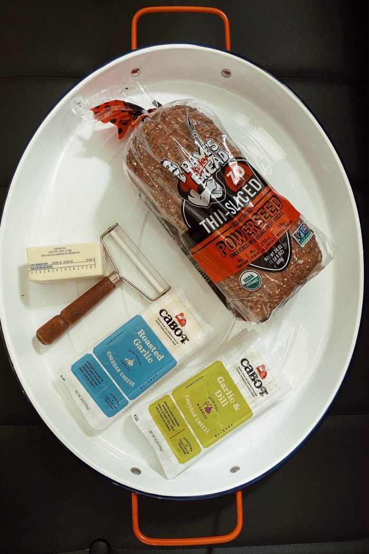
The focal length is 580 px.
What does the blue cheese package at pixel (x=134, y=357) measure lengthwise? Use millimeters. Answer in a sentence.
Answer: I'd put the blue cheese package at pixel (x=134, y=357) at 220 mm.
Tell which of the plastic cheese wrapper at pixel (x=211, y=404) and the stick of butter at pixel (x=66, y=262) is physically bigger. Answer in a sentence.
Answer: It'd be the plastic cheese wrapper.
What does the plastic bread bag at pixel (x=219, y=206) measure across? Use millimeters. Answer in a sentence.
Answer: I'd say 141 mm.
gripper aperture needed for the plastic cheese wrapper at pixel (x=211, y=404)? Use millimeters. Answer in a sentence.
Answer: I'd estimate 97 mm.
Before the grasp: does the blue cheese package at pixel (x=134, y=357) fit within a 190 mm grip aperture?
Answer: yes
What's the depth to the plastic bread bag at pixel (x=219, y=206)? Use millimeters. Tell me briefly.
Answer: Around 757 mm.
